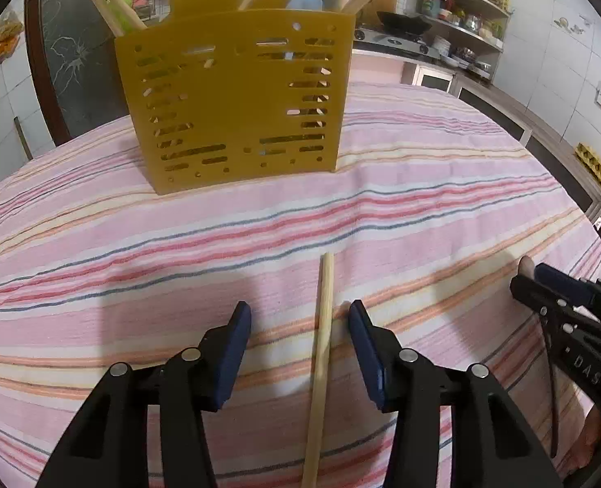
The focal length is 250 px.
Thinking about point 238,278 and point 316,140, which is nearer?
point 238,278

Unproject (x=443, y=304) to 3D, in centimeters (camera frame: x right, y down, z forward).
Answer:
(8.6, 3.6, 13.0)

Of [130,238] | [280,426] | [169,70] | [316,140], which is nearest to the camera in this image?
[280,426]

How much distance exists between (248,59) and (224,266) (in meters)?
0.126

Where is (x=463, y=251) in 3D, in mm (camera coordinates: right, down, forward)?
(118, 5, 155)

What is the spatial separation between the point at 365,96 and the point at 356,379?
1.154ft

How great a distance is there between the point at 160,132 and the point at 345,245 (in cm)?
14.5

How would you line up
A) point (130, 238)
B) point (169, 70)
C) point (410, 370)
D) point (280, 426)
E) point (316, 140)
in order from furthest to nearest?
point (316, 140), point (130, 238), point (169, 70), point (280, 426), point (410, 370)

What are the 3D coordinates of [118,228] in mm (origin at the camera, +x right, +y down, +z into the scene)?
(-134, -12, 151)

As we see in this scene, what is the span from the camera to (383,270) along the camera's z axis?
14.3cm

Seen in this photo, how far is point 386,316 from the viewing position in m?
0.126

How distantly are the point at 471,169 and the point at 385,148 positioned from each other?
0.351 ft

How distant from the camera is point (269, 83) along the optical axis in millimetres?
138

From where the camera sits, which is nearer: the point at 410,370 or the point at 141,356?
the point at 410,370

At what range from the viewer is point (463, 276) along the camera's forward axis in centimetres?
14.3

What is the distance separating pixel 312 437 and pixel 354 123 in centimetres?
28.1

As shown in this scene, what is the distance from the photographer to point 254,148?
173mm

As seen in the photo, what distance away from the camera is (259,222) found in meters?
0.160

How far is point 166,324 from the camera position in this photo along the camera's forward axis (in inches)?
4.52

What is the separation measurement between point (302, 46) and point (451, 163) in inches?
7.70

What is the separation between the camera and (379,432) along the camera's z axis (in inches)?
3.44

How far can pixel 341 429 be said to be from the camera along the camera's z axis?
0.292ft

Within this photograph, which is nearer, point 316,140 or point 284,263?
point 284,263
